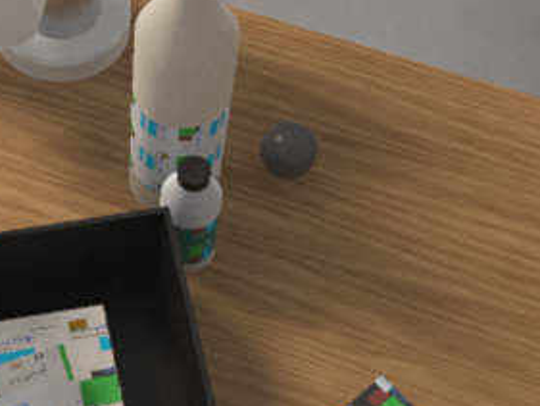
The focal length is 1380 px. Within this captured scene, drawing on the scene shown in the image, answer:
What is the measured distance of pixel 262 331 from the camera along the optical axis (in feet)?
4.208

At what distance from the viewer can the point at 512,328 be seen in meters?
1.313

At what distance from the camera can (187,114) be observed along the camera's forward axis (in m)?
1.185

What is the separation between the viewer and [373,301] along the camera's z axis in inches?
51.65

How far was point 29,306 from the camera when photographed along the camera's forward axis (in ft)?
4.152

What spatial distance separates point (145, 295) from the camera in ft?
4.216

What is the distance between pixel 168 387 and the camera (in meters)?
1.240

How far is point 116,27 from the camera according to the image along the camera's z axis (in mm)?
1401
